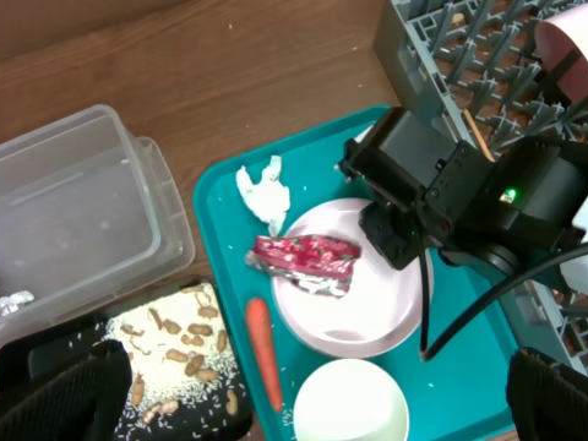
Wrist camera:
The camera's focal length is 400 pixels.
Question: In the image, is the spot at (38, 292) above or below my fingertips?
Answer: above

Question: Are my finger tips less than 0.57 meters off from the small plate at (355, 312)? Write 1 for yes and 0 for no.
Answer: 1

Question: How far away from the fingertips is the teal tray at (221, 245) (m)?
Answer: 0.422

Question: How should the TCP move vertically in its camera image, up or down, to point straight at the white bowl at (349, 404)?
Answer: down

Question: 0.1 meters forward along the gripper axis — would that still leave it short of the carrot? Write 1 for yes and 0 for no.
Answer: 1

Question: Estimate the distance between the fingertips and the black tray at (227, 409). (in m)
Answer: 0.423

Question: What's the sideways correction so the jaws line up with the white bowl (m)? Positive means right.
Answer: 0.031

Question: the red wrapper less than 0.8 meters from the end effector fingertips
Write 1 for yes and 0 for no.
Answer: 1

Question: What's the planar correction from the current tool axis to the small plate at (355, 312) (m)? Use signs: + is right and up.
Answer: (0.042, -0.234)

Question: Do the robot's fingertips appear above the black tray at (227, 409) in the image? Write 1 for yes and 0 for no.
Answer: 1

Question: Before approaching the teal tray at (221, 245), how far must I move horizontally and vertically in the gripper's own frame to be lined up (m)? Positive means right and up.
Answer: (-0.124, -0.174)

